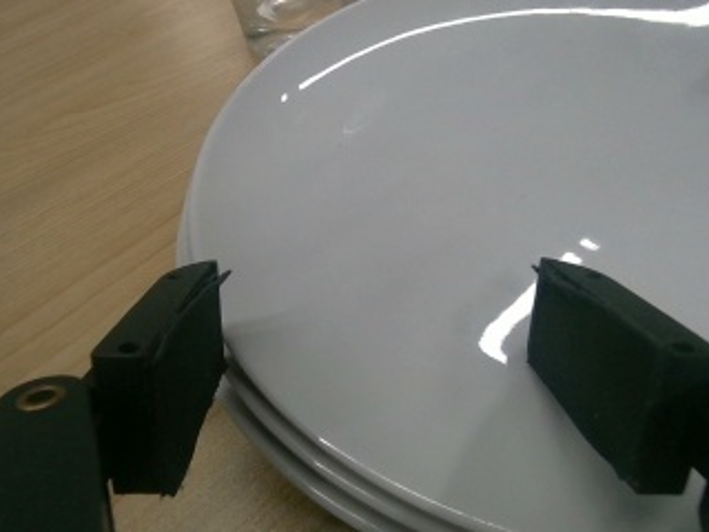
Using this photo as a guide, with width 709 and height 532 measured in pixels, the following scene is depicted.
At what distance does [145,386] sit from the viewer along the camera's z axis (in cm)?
6.4

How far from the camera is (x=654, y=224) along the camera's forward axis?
12.0 cm

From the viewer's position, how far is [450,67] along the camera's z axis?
0.176m

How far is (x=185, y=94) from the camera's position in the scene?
0.219 m

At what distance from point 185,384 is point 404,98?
12.9 centimetres

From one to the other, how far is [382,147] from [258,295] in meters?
0.072

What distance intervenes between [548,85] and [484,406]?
0.127 metres

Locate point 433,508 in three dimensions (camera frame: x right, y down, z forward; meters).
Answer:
(0.012, 0.038, 0.075)

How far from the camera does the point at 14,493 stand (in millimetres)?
47

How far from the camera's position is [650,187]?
0.433 ft

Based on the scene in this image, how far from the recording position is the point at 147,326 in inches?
2.76

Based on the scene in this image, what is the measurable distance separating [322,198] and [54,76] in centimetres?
20.3

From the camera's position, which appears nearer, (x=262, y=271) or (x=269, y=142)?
(x=262, y=271)

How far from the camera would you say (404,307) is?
0.345ft

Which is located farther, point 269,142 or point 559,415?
point 269,142

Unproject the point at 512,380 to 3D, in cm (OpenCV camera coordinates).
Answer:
(3.0, 2.2, 9.2)

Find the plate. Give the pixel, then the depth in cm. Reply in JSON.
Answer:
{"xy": [477, 145], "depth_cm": 15.5}
